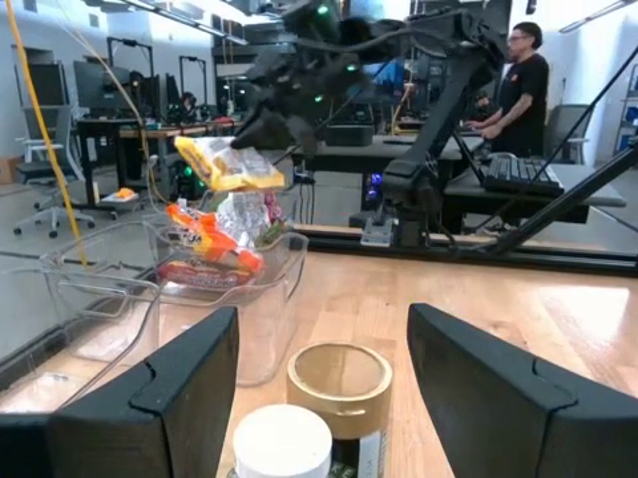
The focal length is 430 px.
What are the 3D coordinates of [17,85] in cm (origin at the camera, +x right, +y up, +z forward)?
(-400.1, 204.7, 535.6)

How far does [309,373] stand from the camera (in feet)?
0.81

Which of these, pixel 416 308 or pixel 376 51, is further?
pixel 376 51

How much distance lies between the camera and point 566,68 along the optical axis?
15.404 ft

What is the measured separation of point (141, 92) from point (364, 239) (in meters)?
4.41

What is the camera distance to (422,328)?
0.10 m

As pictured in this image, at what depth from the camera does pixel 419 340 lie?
100 millimetres

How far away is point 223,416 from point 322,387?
16.9 cm

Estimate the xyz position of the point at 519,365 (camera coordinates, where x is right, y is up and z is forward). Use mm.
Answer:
(33, -21, 74)

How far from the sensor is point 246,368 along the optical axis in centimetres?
42.0

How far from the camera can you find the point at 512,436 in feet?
0.22

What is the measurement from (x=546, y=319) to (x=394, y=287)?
192 millimetres

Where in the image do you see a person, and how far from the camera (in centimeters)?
(523, 93), 327.1 centimeters

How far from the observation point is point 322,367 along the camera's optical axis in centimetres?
25.3

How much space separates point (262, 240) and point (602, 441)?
58.3cm

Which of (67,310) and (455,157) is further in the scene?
(455,157)

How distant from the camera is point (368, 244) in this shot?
762 mm

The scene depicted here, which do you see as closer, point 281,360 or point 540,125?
point 281,360
